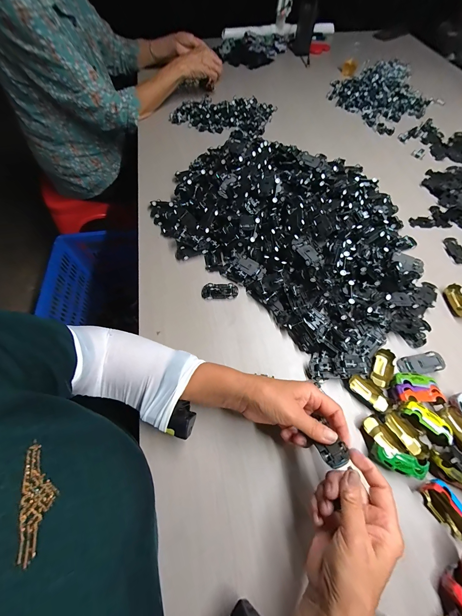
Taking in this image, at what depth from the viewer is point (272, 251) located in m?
0.47

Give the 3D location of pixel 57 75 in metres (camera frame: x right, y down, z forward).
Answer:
(-0.559, -0.749, 0.794)

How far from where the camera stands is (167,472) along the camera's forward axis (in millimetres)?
335

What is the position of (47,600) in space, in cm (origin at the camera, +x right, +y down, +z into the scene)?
(-11.0, 17.6, 14.8)

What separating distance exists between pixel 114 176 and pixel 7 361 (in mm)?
1054

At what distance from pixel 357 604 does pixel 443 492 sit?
18.1 centimetres

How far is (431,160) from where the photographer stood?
662 mm

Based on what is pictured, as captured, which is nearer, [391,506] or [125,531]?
[125,531]

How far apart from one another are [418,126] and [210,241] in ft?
2.47

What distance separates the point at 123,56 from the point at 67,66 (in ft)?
2.37

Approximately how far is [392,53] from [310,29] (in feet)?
1.11

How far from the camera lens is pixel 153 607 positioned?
20.3cm

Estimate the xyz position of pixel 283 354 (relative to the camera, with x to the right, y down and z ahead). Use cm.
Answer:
(8.7, 7.7, 40.8)

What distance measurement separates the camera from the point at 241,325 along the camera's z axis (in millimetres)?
441

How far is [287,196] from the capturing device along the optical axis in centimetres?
50.9

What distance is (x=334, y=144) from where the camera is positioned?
727 mm

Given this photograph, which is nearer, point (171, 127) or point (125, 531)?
point (125, 531)

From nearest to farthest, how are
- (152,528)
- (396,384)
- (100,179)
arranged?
(152,528) < (396,384) < (100,179)

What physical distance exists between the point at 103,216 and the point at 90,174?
21.3 cm

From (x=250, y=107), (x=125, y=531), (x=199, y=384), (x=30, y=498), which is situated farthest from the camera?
(x=250, y=107)

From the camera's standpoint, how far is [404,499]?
0.33 meters

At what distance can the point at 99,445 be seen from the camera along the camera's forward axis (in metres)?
0.23
